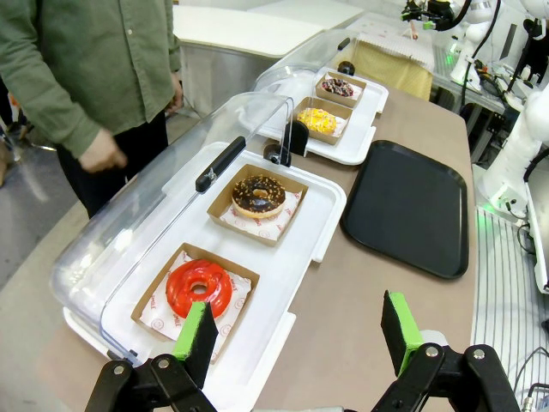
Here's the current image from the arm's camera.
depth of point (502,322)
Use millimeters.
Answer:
580
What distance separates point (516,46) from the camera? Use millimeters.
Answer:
1535
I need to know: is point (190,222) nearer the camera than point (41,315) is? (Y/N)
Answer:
Y
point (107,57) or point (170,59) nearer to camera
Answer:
point (107,57)
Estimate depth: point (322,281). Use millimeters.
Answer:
473
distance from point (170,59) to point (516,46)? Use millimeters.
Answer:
2347
